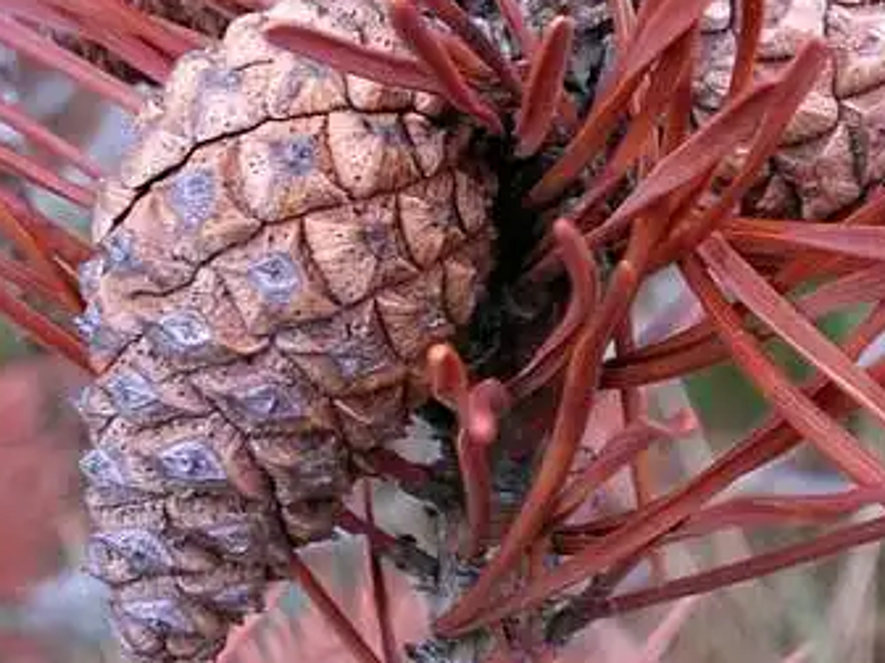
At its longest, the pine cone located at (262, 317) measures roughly 4.8 cm.
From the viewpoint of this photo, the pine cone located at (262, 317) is 20.1 cm away.
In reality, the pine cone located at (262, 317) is 2.4 cm wide.
